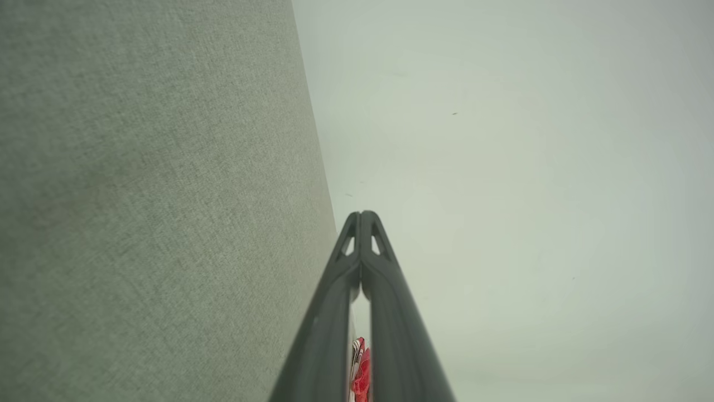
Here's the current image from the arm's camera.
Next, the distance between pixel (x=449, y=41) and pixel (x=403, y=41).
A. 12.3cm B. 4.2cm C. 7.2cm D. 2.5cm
C

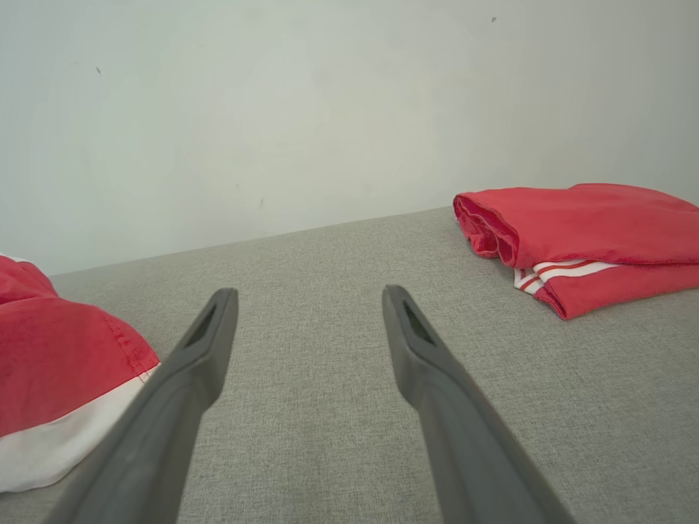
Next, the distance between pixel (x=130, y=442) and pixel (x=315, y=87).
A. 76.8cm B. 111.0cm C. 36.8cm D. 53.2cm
D

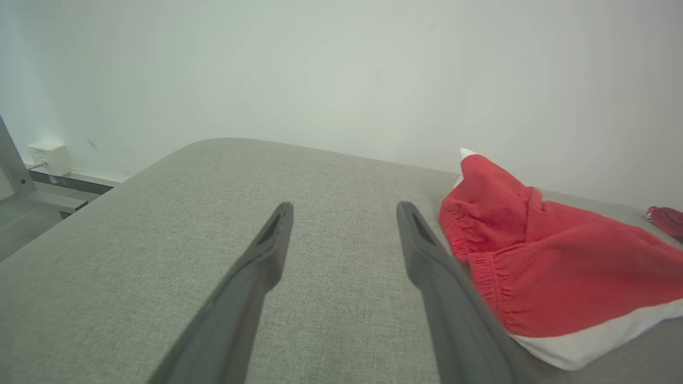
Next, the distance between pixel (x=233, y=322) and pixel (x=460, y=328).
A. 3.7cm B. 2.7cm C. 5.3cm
C

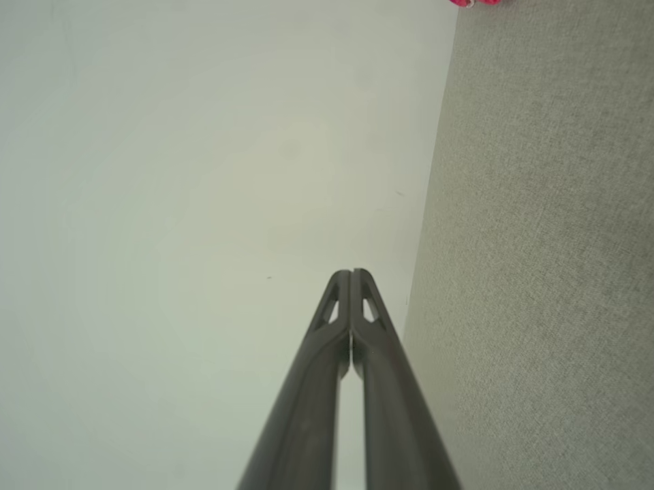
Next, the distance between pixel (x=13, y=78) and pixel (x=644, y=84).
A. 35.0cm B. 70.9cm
B

